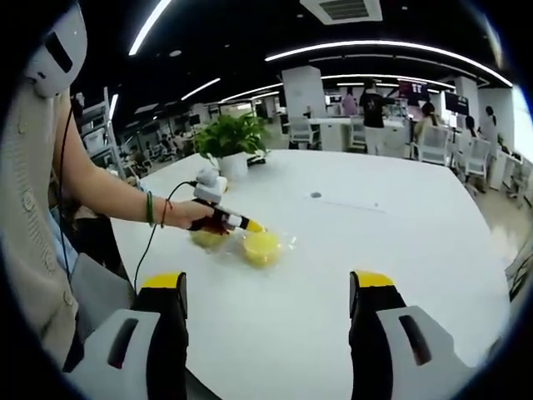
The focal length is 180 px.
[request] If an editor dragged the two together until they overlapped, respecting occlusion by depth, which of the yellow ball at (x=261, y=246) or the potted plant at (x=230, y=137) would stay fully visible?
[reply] The yellow ball.
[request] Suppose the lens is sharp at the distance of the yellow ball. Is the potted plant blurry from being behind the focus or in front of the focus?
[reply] Behind the focus.
